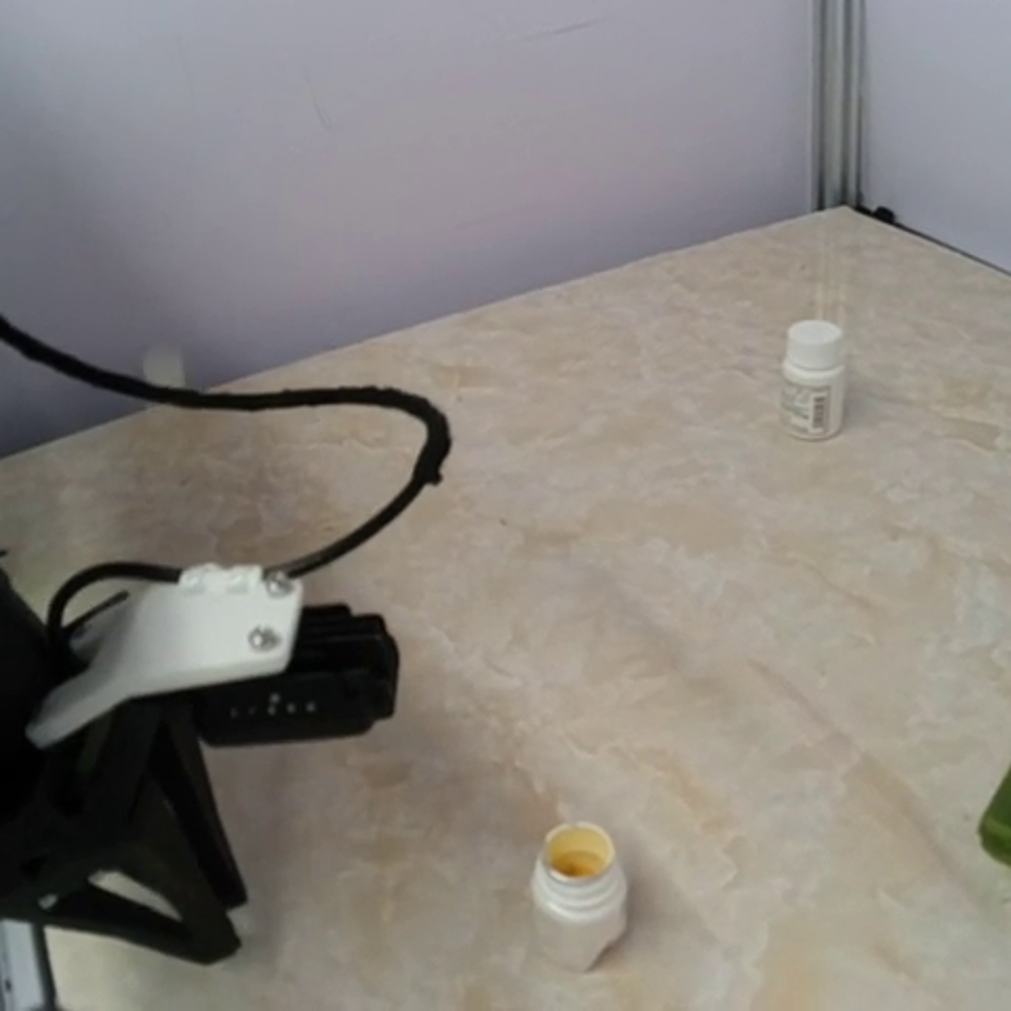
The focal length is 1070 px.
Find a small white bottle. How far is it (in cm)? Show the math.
Position in the image: (814, 352)
Edges: (814, 321), (814, 439)
Size in the image = 439 − 321 = 118 px
True size ≈ 6.4 cm
Depth = focal length × true size ÷ size in the image = 1070 × 6.4 ÷ 118 = 58.0 cm
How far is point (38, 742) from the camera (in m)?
0.26
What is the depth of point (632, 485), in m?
0.56
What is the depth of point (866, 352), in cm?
66.2
